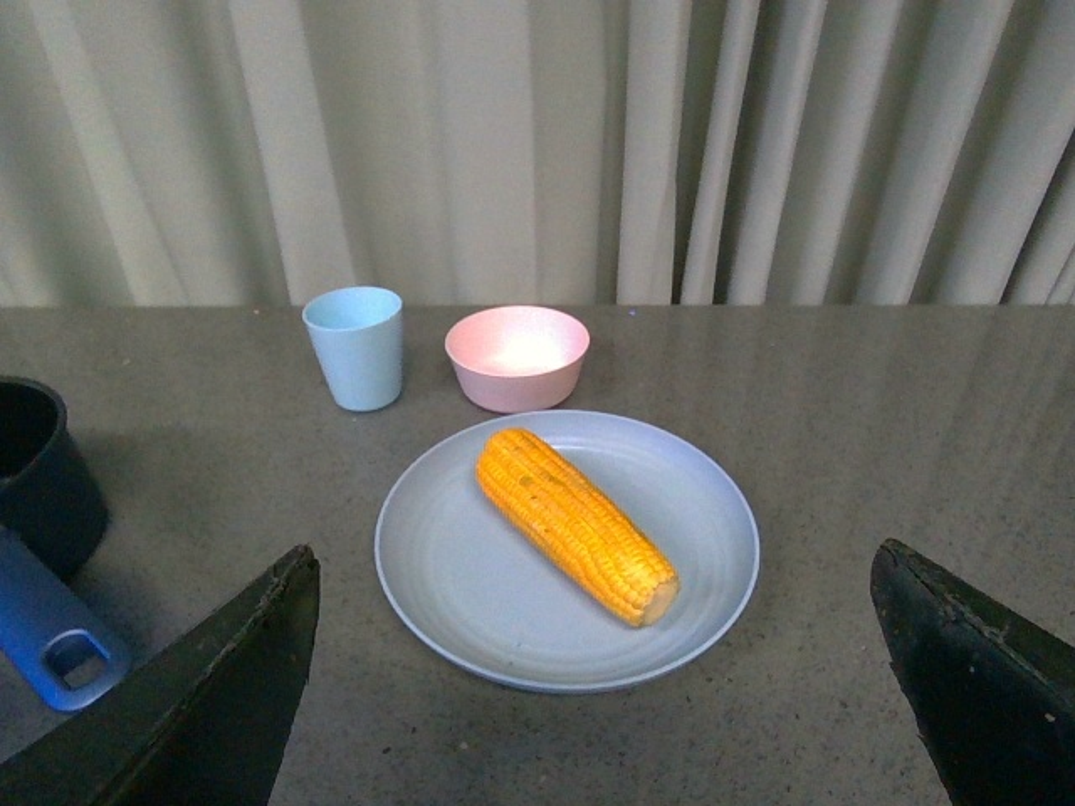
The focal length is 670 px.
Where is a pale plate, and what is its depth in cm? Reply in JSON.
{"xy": [437, 588], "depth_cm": 38.2}
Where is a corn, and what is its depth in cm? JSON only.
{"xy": [580, 523], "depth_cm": 36.8}
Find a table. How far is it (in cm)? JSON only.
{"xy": [875, 455], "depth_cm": 49.4}
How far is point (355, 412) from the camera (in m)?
0.548
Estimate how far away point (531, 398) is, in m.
0.526
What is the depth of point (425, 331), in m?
0.665
